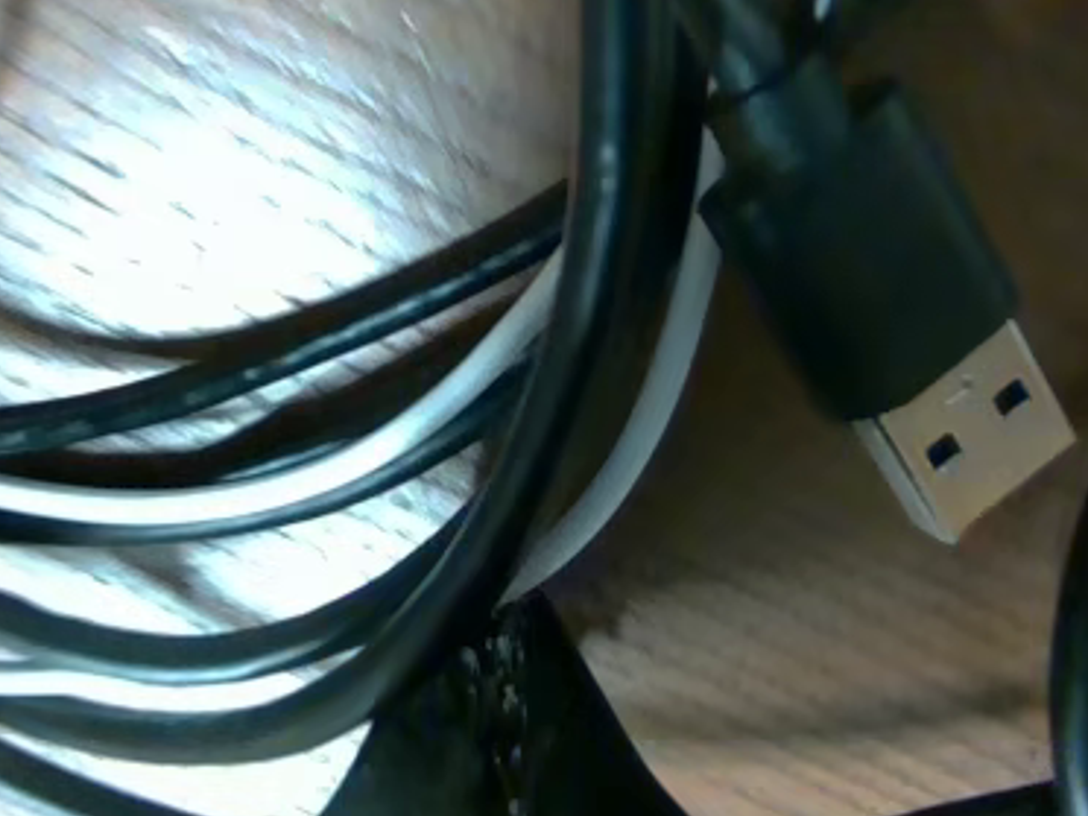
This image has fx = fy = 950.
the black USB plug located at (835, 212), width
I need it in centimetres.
1.7 centimetres.
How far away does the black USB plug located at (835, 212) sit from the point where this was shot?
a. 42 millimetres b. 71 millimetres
b.
